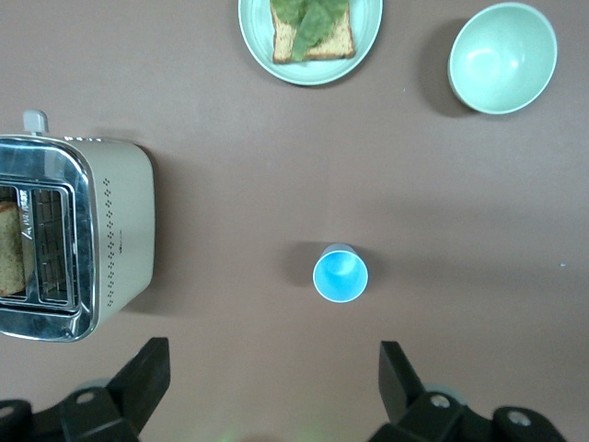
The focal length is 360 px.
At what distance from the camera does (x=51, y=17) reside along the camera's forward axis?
53.0 cm

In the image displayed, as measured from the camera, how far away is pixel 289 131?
1.791ft

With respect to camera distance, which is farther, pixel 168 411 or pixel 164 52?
pixel 168 411

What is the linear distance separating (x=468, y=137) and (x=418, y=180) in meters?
0.097

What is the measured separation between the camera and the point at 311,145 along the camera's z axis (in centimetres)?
54.9

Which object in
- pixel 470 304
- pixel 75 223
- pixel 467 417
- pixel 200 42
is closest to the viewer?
pixel 467 417

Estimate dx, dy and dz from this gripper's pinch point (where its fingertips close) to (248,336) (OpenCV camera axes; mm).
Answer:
(-74, 132, 457)

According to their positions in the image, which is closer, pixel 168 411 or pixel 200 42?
pixel 200 42

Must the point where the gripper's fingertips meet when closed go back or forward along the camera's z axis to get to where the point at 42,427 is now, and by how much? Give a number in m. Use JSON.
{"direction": "back", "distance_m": 0.066}

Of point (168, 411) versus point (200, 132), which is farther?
point (168, 411)

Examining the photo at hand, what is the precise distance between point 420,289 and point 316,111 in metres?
0.331

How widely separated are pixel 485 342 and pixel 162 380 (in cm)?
60.6

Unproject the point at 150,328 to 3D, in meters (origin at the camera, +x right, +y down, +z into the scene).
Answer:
(-0.260, 0.183, 0.628)

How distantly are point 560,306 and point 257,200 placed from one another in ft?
1.722

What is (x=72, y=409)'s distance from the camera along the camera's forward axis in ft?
0.325

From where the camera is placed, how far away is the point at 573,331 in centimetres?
58.8

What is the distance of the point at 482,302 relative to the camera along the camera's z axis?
586mm

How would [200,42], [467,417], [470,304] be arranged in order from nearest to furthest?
[467,417] → [200,42] → [470,304]

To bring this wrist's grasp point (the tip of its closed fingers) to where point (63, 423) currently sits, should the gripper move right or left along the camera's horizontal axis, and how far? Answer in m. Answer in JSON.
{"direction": "left", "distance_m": 0.052}

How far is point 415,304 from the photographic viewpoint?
593mm

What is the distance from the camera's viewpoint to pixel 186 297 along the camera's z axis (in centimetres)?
61.2

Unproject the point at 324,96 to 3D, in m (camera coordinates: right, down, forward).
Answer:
(0.040, -0.193, 0.533)

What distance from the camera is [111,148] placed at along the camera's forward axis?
47.3 cm

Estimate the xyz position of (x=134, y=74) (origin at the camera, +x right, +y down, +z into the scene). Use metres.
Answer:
(-0.248, -0.230, 0.540)

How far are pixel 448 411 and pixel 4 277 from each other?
0.499m

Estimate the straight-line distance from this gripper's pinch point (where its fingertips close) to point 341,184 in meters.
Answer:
0.422

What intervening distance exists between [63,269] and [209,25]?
15.44 inches
